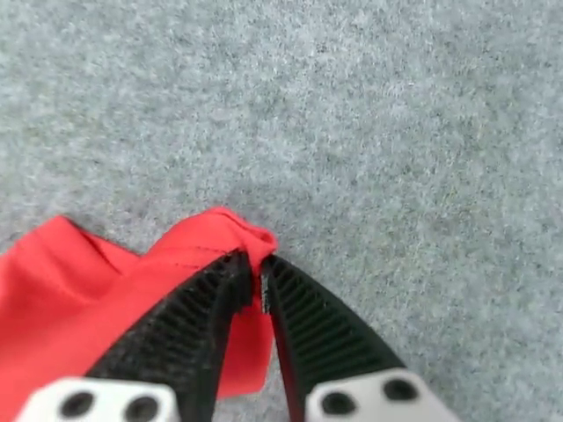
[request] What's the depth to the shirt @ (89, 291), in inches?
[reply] 5.4
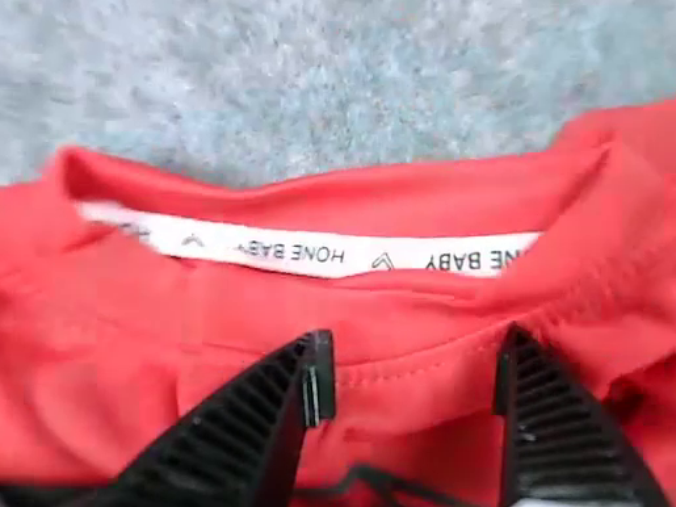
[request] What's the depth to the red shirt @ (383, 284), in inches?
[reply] 5.6
